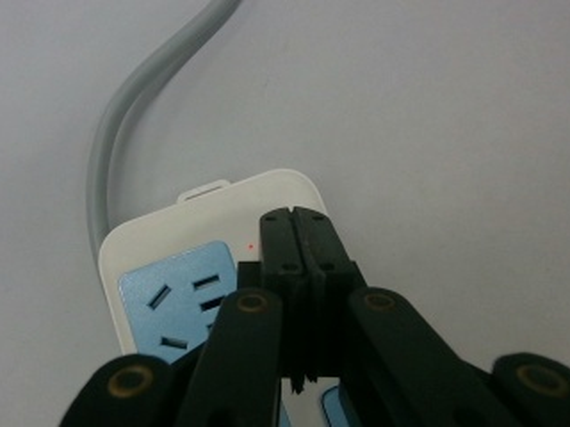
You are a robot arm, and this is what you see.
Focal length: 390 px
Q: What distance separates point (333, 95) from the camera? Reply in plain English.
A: Point (333, 95) is at a depth of 158mm.
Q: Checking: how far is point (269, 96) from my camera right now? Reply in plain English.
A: Point (269, 96) sits 157mm from the camera.
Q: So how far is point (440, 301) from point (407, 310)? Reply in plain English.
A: The real-world distance between point (440, 301) and point (407, 310) is approximately 82mm.
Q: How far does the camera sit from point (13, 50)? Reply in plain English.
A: In camera coordinates, point (13, 50) has a depth of 157mm.
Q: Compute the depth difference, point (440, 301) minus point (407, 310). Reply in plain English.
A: The additional distance from the camera to point (440, 301), beyond point (407, 310), is 73mm.
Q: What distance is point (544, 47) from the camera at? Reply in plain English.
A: Judging by eye, point (544, 47) is 164mm from the camera.
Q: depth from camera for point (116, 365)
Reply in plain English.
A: Point (116, 365) has a depth from the camera of 58mm.
